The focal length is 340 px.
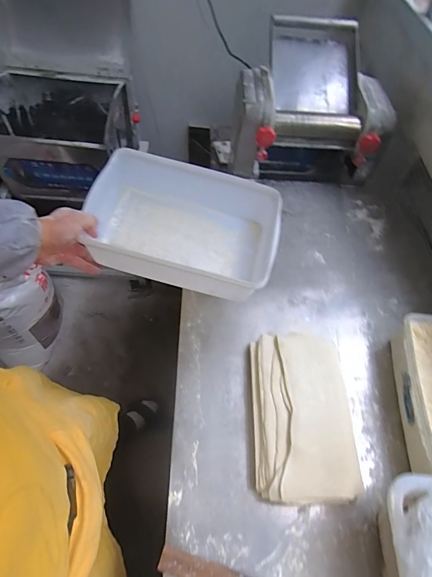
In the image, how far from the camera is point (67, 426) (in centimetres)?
47.0

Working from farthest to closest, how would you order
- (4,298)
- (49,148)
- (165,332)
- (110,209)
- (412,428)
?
(165,332), (4,298), (49,148), (110,209), (412,428)

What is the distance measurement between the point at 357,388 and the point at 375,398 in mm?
35

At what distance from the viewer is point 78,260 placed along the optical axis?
1.940 feet

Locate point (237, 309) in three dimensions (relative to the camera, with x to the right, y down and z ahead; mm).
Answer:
(44, 44, 697)

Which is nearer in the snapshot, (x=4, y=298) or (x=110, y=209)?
(x=110, y=209)

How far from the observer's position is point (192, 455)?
55.2 centimetres

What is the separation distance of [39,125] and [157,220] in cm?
96.2

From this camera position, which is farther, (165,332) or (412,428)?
(165,332)

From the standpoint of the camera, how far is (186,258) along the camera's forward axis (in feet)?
2.19

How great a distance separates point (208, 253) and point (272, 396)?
28.7cm

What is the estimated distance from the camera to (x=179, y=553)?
18.51 inches

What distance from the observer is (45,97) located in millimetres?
1176

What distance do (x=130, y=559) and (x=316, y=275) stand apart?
949mm

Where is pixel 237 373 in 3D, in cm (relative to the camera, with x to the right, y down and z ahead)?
(4.0, 15.8, 63.3)

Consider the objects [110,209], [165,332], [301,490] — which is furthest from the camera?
[165,332]

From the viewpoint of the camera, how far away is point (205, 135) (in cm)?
145.4

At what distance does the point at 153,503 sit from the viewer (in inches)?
41.68

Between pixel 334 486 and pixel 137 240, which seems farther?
pixel 137 240

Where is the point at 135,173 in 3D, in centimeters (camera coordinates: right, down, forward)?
(-15.0, -21.5, 63.7)

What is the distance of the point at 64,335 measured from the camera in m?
1.42

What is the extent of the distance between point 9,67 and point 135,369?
1.12 m

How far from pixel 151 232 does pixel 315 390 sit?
41.8cm
